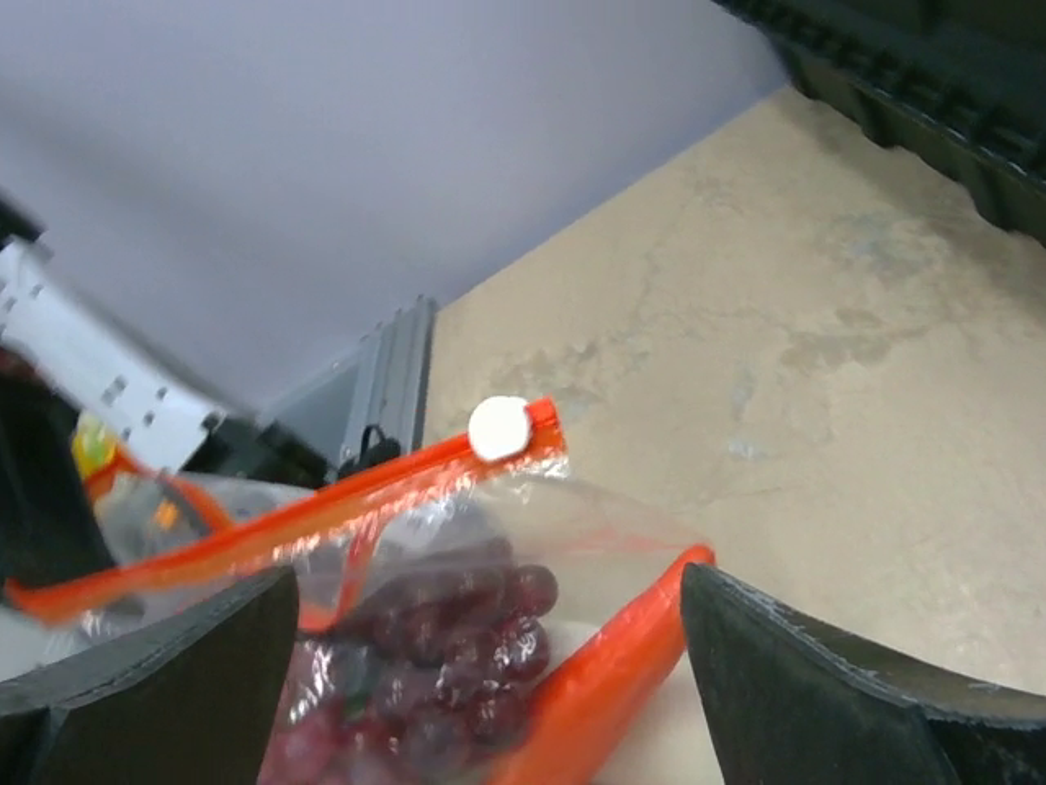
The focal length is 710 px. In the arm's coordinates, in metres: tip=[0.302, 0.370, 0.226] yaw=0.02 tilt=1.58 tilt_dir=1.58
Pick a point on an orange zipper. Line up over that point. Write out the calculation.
Orange zipper: at (365, 499)
Where the gripper would land: below the image
Error right in the image ≈ -0.029 m
Error up in the image ≈ 0.030 m
Image right, in the arm's axes = (cos(yaw), sin(yaw)) = (cos(0.02), sin(0.02)) = (1.000, 0.020)
Image up, in the arm's axes = (-sin(yaw), cos(yaw)) = (-0.020, 1.000)
Move = error right × image right + error up × image up = -0.029 × (1.000, 0.020) + 0.030 × (-0.020, 1.000) = (-0.030, 0.029) m
Goal = tip + move = (0.302, 0.370) + (-0.030, 0.029) = (0.272, 0.399) m
Length of the move = √((-0.030)² + 0.029²) = 0.042 m
Lined up already (within 0.02 m)? 0.042 ≥ 0.02, so no
